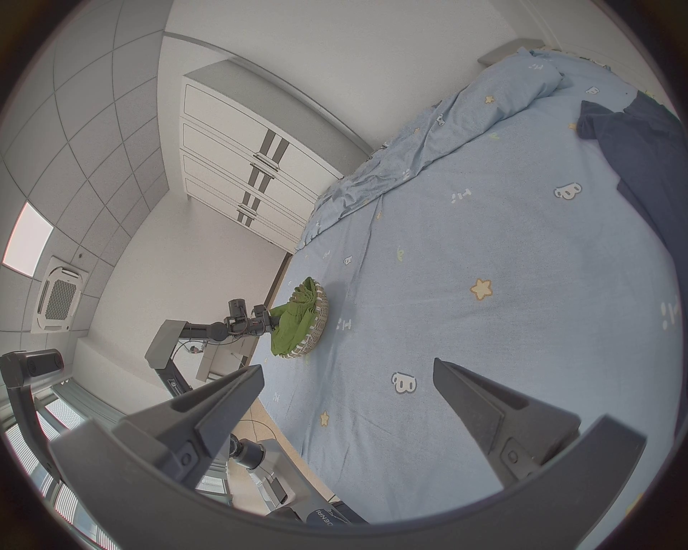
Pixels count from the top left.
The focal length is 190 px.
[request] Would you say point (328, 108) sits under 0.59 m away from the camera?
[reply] nope
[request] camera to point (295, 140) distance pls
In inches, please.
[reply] roughly 43.4 in
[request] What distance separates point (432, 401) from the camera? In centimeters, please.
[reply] roughly 22.9 cm
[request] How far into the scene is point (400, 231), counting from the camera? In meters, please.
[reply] roughly 0.493 m
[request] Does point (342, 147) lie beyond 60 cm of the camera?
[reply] yep
